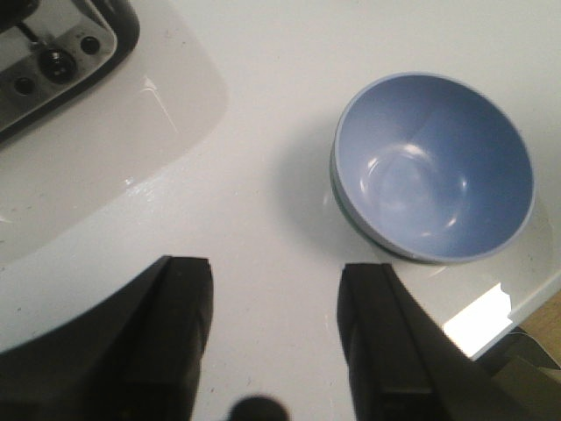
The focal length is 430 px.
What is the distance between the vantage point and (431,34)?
385mm

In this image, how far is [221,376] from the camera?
1.023ft

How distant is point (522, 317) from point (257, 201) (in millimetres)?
215

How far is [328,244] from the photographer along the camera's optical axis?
0.335 metres

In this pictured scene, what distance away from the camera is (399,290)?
10.1 cm

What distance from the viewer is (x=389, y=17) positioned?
393 mm

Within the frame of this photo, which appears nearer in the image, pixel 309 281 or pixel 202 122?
pixel 309 281

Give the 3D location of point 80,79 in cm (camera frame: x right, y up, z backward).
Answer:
(-16.4, 9.1, -35.4)

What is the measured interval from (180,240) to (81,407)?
283 millimetres

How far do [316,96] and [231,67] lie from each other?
0.082 m

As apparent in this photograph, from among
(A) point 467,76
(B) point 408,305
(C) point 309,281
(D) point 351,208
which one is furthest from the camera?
(A) point 467,76

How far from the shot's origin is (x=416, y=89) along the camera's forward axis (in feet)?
1.006

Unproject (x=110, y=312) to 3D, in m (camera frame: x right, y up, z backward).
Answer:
(-0.033, -0.024, -0.085)

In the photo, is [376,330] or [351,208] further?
[351,208]

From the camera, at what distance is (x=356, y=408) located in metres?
0.093

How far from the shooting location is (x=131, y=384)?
0.076 meters

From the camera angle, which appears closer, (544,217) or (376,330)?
(376,330)

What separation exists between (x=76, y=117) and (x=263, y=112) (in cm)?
16.5

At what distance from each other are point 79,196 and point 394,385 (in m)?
0.342

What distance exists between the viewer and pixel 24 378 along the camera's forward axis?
6.6cm

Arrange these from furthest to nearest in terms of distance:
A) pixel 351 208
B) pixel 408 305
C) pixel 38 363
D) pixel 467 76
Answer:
pixel 467 76
pixel 351 208
pixel 408 305
pixel 38 363

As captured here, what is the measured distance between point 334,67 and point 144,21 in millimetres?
184

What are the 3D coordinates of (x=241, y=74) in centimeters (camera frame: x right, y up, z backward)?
(-3.6, 10.4, -38.5)
